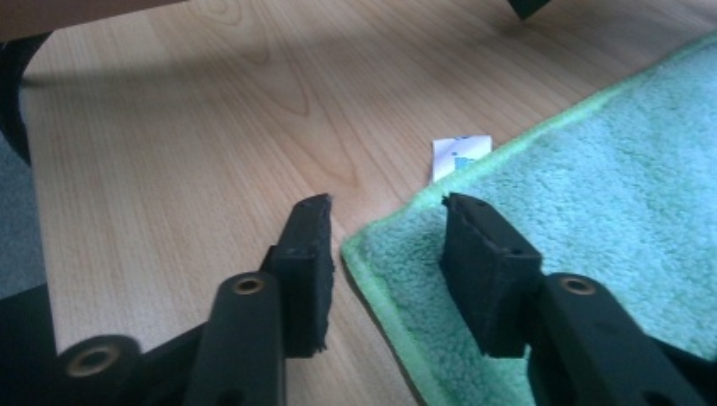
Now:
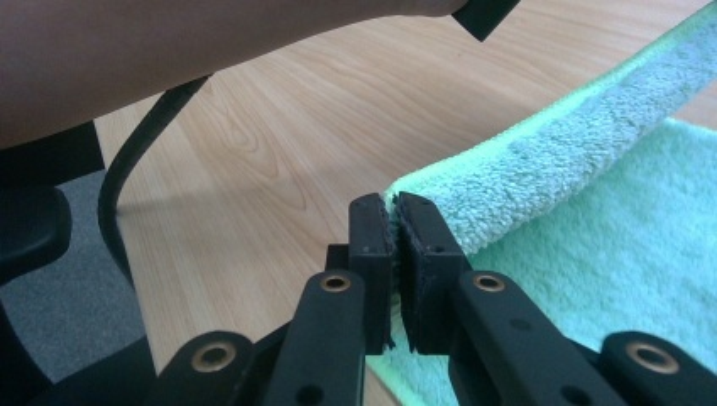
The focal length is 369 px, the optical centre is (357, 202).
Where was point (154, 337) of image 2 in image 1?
[60, 295]
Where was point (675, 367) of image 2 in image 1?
on the gripper
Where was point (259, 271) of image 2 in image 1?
[232, 205]
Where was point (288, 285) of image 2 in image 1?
[276, 231]
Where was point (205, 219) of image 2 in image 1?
[155, 116]
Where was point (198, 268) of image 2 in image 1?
[138, 191]
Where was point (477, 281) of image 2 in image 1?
on the gripper
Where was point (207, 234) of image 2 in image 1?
[156, 139]
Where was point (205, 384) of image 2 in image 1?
on the gripper
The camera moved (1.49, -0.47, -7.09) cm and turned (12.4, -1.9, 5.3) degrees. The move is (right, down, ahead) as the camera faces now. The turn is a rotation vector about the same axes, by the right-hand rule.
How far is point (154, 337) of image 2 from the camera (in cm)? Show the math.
In image 1: (60, 295)
Lens distortion: small
With the camera's turn undone = (60, 295) rotated by (-12.4, 1.9, -5.3) degrees = (68, 412)
Disparity in x = 68 - 154 = -86 px
Pixels from centre = 68 - 357 = -289 px
Depth = (focal length × move right - pixels from centre × move ahead) / disparity = (369 × 1.49 - (-289) × (-7.09)) / (-86) = (549.81 - 2049.01) / (-86) = -1499.2 / (-86) = 17.4 cm
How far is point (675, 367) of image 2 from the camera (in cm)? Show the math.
In image 1: it moves with the camera, so can't triangulate
Depth by eye ≈ 5.2 cm
